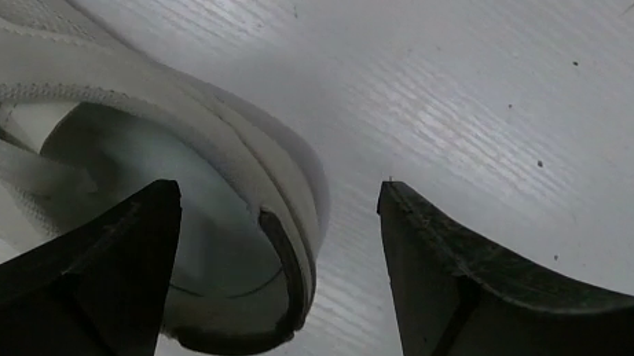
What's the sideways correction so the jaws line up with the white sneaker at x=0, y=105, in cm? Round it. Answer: 6 centimetres left.
